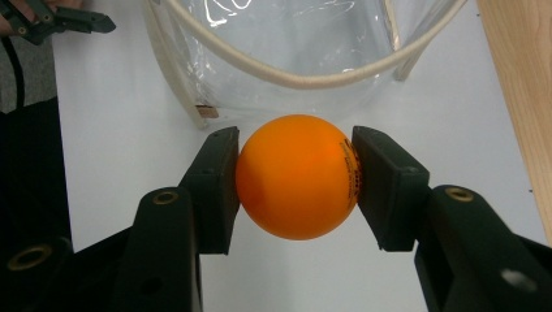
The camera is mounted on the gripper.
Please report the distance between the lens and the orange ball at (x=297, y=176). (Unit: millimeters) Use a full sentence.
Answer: Seen from the camera, the orange ball at (x=297, y=176) lies at a depth of 85 millimeters.
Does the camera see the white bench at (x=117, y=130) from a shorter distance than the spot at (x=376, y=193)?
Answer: no
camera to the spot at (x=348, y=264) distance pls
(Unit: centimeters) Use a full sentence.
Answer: The z-distance from the camera to the spot at (x=348, y=264) is 29.6 centimeters.
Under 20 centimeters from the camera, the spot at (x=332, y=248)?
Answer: no
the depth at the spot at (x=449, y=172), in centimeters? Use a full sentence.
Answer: The camera is separated from the spot at (x=449, y=172) by 29.9 centimeters.
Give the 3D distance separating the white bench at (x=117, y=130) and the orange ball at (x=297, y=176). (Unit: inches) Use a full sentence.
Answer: The estimated distance from the orange ball at (x=297, y=176) to the white bench at (x=117, y=130) is 12.0 inches.
